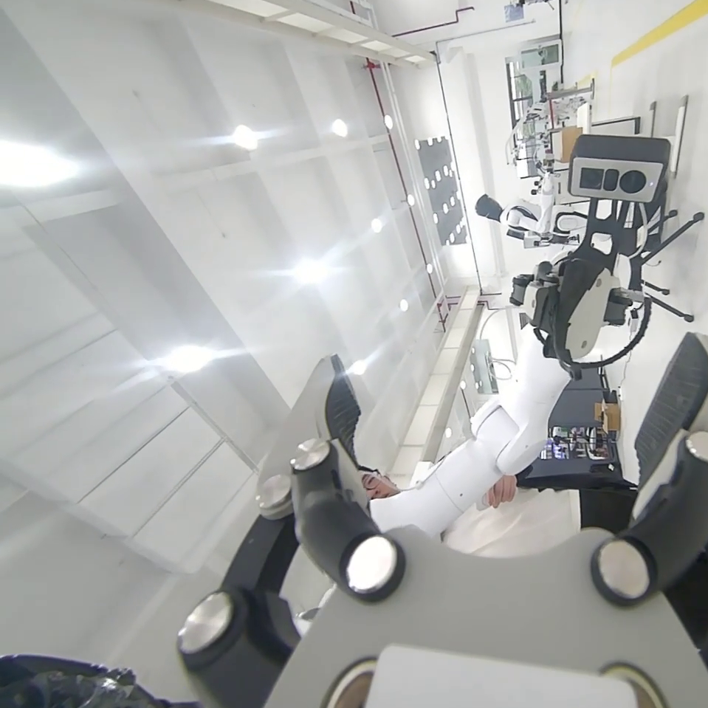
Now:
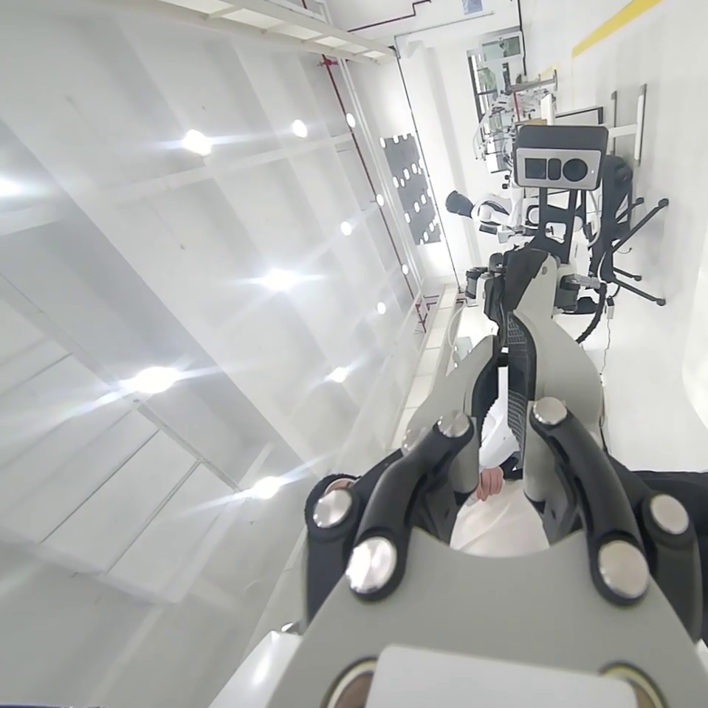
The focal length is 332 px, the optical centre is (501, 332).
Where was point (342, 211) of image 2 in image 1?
[374, 209]
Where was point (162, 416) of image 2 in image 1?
[192, 393]
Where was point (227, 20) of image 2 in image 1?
[282, 23]
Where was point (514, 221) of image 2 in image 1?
[543, 228]
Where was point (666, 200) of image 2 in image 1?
[701, 214]
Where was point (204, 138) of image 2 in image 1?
[251, 133]
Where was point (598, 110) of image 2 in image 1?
[635, 120]
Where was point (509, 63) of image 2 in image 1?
[546, 70]
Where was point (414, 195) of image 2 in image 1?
[444, 196]
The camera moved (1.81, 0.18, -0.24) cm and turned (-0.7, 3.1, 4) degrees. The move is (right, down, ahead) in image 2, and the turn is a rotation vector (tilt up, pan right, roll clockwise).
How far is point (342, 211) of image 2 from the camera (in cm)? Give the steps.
In image 1: (374, 209)
Lens distortion: small
With the camera's turn undone = (374, 209) rotated by (0.7, -3.1, -4) degrees = (344, 211)
Shift in x = 344 - 342 = 2 px, too small to triangulate
Depth by eye ≈ 560.4 cm
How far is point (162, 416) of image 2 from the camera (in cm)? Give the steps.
In image 1: (192, 393)
Lens distortion: small
With the camera's turn undone = (192, 393) rotated by (0.7, -3.1, -4) degrees = (163, 415)
Shift in x = 163 - 162 = 1 px, too small to triangulate
Depth by eye ≈ 318.0 cm
